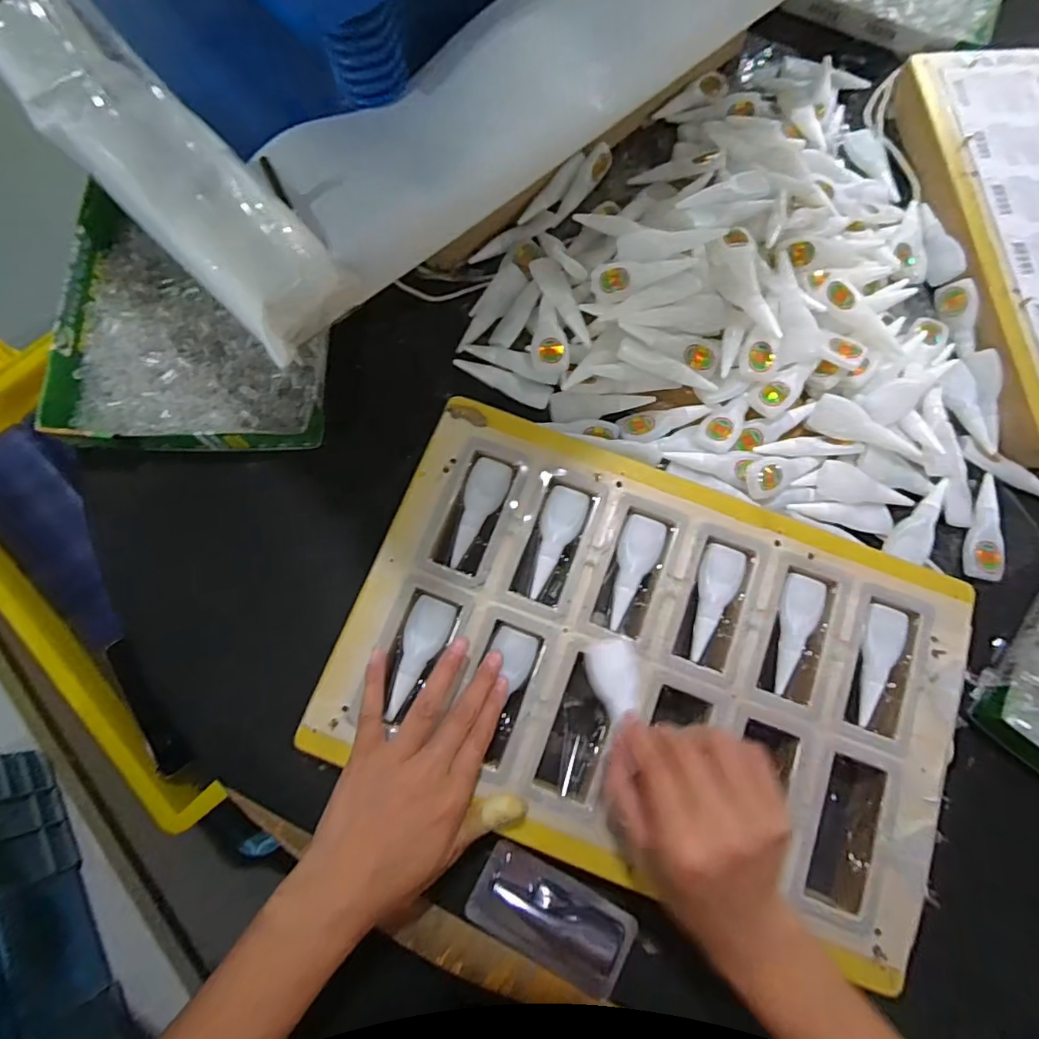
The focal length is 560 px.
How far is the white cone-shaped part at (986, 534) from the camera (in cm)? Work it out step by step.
Opposite edges: (985, 473), (985, 581)
Real span: about 8.8 cm
Apparent span = 581 - 473 = 108 px
Distance = focal length * real span / apparent span = 560 * 8.8 / 108 = 45.6 cm
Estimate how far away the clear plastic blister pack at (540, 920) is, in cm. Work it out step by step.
Opposite edges: (479, 875), (624, 962)
Real span: about 11.4 cm
Apparent span = sqrt((624 - 479)^2 + (962 - 875)^2) = 169 px
Distance = focal length * real span / apparent span = 560 * 11.4 / 169 = 37.8 cm
